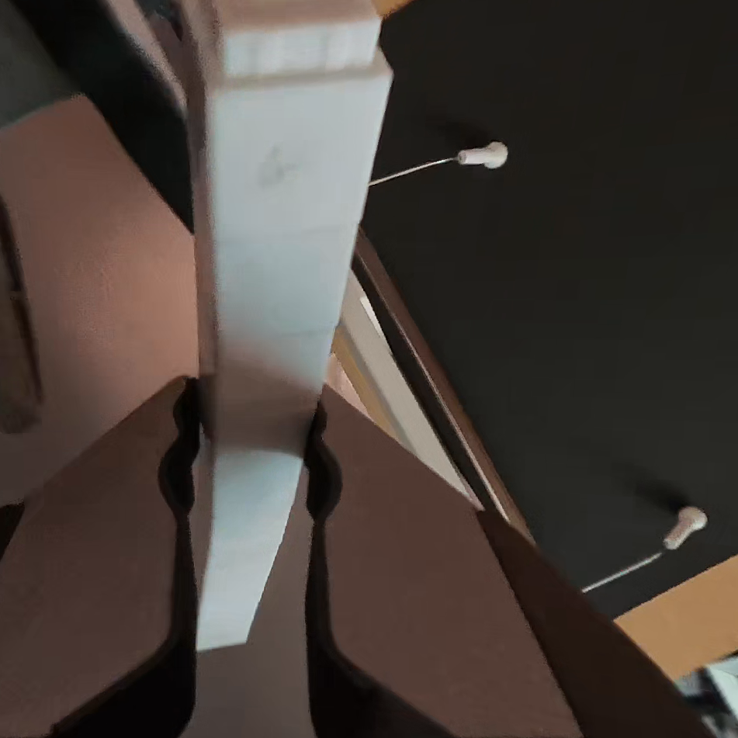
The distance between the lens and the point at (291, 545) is 0.312m.
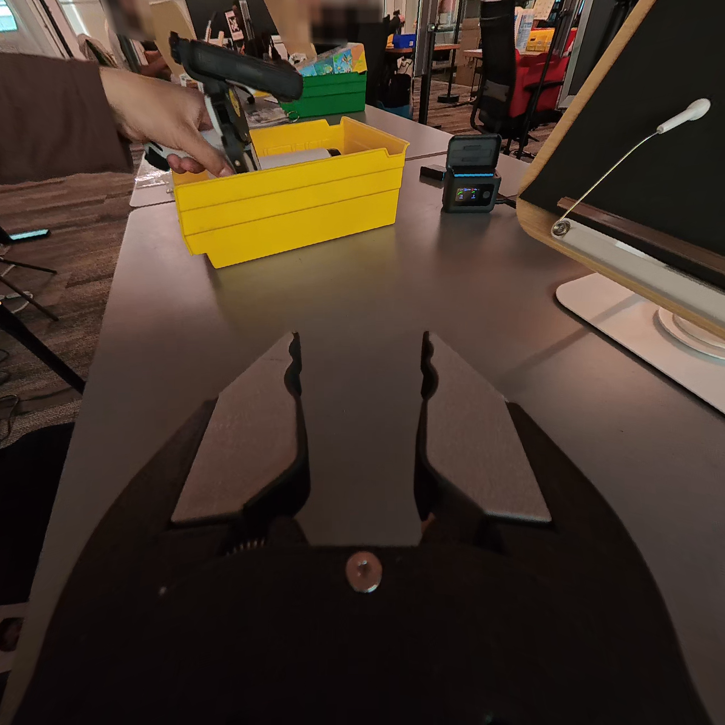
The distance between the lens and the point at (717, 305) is 0.169m.
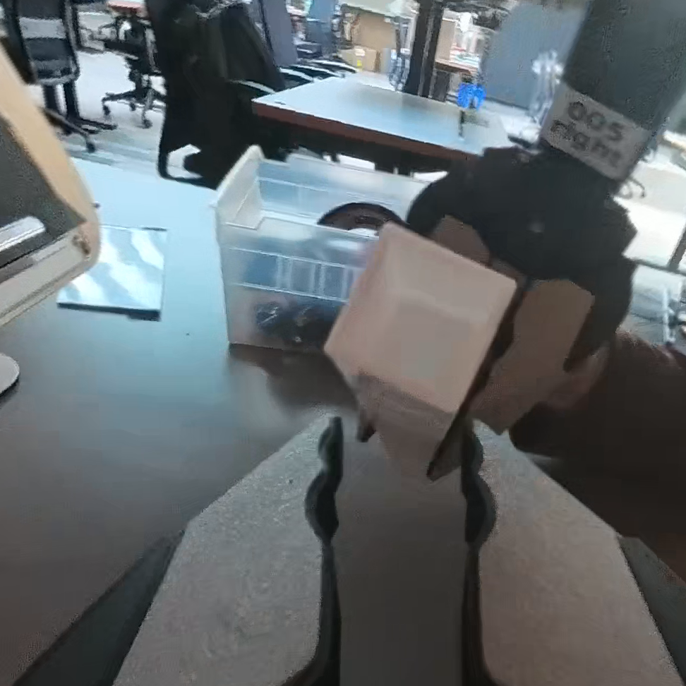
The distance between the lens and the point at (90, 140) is 4.045m.
